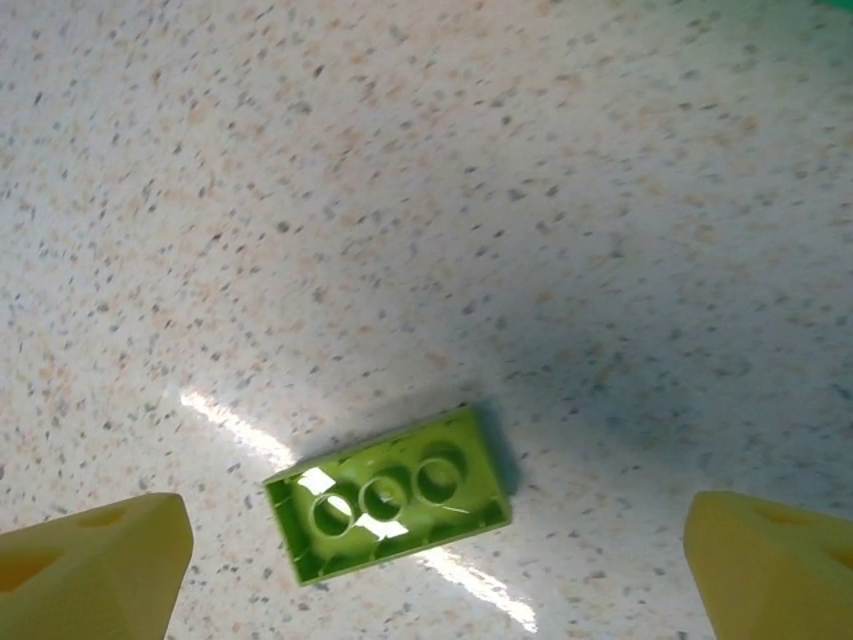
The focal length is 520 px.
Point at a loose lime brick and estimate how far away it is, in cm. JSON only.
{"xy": [387, 511], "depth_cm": 14.5}
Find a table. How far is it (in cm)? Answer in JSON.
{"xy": [532, 160], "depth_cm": 14.5}
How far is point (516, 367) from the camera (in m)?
0.15
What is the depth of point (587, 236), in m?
0.14
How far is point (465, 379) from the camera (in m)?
0.15
